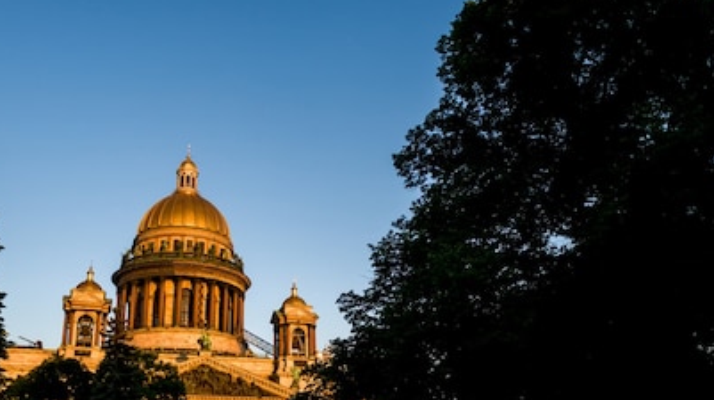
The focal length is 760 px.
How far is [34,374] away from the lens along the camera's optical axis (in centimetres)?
4920

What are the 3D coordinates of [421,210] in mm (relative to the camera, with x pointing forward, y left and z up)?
(27315, -2329, -391)

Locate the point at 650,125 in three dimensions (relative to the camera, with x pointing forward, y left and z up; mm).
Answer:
(20319, -7919, 2011)

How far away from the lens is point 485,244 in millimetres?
23218

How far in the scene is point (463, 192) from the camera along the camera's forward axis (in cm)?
2587

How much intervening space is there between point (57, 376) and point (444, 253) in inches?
1426

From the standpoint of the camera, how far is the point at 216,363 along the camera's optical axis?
7837 cm

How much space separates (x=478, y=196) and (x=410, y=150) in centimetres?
443

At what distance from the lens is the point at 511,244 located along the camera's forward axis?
78.9 feet

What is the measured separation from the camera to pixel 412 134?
28.3 meters

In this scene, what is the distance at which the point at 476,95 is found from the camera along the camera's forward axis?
2606 cm

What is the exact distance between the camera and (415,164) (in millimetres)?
28625

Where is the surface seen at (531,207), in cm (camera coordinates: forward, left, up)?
(2418, -561, -23)

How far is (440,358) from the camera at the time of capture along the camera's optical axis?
941 inches

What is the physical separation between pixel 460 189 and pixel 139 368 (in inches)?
1134
